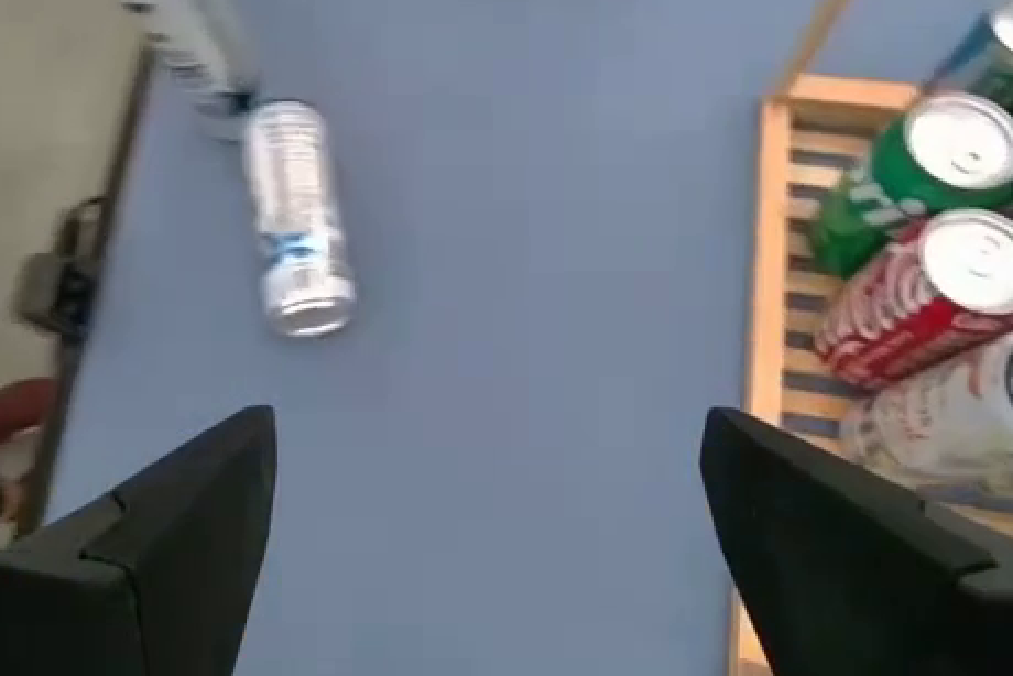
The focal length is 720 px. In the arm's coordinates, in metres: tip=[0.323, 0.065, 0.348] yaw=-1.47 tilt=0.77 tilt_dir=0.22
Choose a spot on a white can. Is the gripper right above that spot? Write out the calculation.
White can: pixel (1003, 421)
Spot straight below the gripper: (517, 577)
Gap right in the image ≈ 0.203 m
Gap up in the image ≈ 0.051 m
Image right, in the arm's axes = (cos(yaw), sin(yaw)) = (cos(-1.47), sin(-1.47)) = (0.101, -0.995)
Image up, in the arm's axes = (-sin(yaw), cos(yaw)) = (0.995, 0.101)
Move = gap right · image right + gap up · image up = 0.203 · (0.101, -0.995) + 0.051 · (0.995, 0.101) = (0.071, -0.197) m
New position = tip + move = (0.323, 0.065) + (0.071, -0.197) = (0.394, -0.132) m
Length of the move = √(0.071² + (-0.197)²) = 0.209 m
Lined up (within 0.02 m)? 0.209 ≥ 0.02, so no
